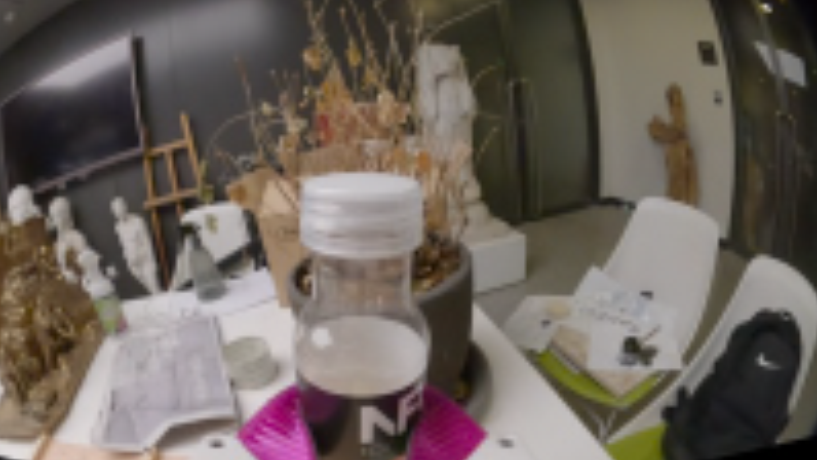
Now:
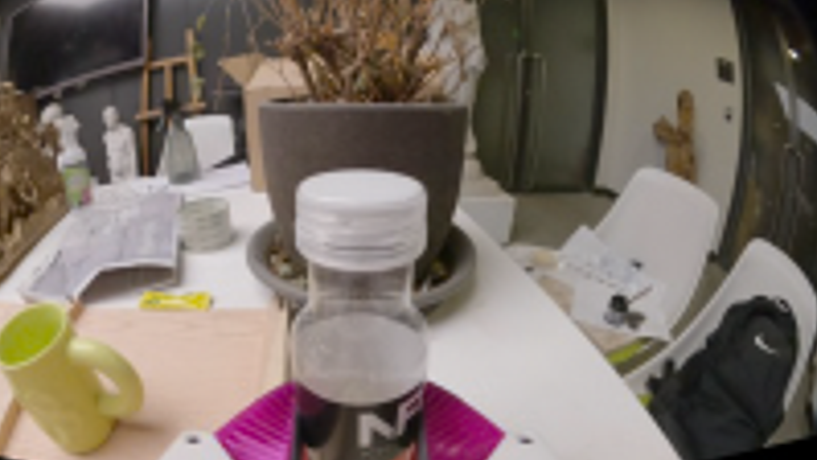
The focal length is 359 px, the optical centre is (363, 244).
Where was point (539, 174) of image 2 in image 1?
[546, 198]
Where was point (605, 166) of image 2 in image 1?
[607, 175]
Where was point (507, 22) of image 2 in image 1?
[490, 53]
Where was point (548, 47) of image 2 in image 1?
[533, 69]
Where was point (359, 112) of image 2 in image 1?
hidden
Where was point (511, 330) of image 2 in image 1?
[522, 436]
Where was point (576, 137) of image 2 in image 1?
[575, 153]
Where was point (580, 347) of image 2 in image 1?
[580, 439]
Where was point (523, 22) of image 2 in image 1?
[505, 50]
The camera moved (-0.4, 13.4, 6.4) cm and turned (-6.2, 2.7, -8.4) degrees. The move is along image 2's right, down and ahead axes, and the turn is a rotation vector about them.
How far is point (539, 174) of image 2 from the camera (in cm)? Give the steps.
Same point in image 1: (546, 198)
Lens distortion: too large to triangulate
Depth by eye ≈ 311.4 cm
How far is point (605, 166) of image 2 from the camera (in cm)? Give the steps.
Same point in image 1: (607, 175)
Lens distortion: too large to triangulate
Depth by eye ≈ 316.9 cm
